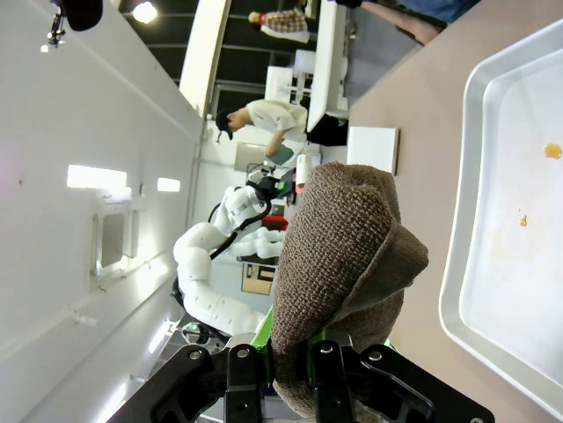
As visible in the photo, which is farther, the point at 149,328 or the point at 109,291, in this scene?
the point at 149,328

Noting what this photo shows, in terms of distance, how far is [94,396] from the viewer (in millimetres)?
2404

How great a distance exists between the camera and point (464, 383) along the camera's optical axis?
33.0cm

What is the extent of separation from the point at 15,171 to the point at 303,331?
6.819 ft

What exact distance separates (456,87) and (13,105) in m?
2.04

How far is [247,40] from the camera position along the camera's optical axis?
5775 millimetres

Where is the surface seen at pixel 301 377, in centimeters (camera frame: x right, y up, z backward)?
(0.8, -6.1, -11.2)

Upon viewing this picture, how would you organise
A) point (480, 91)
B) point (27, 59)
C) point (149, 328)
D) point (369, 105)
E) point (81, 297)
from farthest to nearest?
point (149, 328)
point (81, 297)
point (27, 59)
point (369, 105)
point (480, 91)

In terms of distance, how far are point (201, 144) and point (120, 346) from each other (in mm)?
4002

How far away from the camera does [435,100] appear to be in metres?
0.51

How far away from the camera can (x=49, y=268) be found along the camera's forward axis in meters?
1.86

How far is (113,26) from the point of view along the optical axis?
213.6cm

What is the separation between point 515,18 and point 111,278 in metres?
3.48

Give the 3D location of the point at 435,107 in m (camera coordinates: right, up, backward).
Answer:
(0.272, 0.196, -0.503)

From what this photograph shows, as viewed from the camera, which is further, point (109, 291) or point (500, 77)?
point (109, 291)

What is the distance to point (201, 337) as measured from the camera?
234.5 cm

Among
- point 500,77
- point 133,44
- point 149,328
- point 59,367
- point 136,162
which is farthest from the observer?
point 149,328

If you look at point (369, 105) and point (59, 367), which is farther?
point (59, 367)

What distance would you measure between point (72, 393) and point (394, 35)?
430.6cm

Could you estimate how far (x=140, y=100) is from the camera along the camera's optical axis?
310.3cm

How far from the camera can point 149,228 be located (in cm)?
396.1

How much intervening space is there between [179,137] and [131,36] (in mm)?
2214

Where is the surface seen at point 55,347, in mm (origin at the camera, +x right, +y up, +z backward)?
(-1709, -980, -1866)
